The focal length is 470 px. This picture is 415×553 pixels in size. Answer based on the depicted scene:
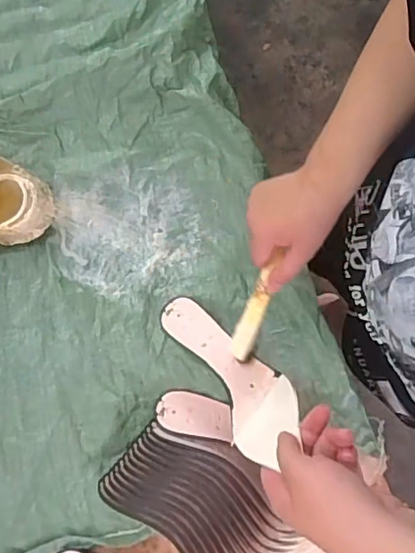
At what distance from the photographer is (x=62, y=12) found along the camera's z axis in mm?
584

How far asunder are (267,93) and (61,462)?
1081 mm

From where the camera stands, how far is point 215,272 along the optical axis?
603mm

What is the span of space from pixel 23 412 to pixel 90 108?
375 millimetres

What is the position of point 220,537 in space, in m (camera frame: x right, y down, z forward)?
(0.006, 0.241, 0.548)

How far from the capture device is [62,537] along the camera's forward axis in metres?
0.58

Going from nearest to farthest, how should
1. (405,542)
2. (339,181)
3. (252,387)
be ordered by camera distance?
(405,542)
(339,181)
(252,387)

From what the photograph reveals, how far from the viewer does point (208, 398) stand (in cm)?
59.7

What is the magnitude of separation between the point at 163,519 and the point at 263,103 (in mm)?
1077

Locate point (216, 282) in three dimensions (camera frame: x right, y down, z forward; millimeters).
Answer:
(8, -2, 602)

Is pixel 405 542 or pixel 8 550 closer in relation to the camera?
pixel 405 542

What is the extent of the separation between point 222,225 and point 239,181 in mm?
58

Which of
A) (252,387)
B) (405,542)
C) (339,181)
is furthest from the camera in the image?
(252,387)

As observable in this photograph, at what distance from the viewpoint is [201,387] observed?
23.61 inches

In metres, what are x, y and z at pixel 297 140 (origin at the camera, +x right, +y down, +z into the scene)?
(0.253, -0.397, 1.318)

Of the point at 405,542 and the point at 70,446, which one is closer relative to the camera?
the point at 405,542

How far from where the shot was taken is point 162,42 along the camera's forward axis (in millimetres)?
550

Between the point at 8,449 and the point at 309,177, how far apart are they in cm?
45.4

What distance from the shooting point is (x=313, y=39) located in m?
1.32

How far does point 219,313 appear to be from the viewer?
1.983 feet

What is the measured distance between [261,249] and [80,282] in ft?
0.76

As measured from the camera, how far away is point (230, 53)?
1.28 m

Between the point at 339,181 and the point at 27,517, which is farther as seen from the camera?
the point at 27,517
